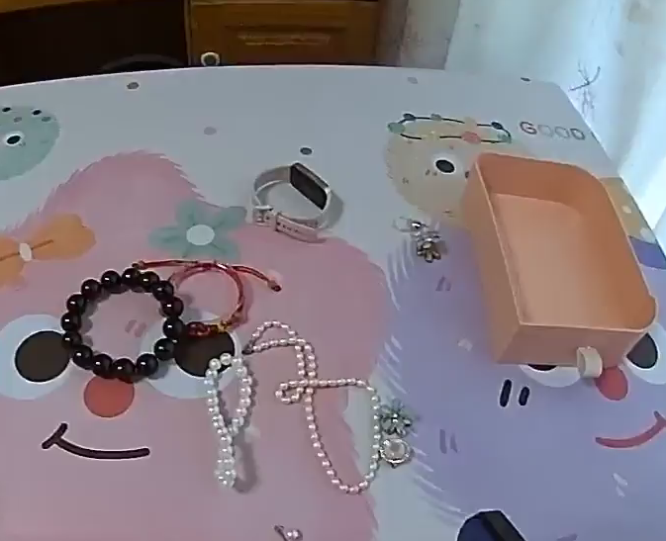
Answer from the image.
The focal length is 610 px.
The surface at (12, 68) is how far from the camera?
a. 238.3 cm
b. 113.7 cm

b

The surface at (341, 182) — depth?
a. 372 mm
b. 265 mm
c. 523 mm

c

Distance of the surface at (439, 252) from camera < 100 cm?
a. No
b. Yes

b

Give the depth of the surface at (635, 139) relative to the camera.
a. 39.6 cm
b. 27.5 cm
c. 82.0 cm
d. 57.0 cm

d

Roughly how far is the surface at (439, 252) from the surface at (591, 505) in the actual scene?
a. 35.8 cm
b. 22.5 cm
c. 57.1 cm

b

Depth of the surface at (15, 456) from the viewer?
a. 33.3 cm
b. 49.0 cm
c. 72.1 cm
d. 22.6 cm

a

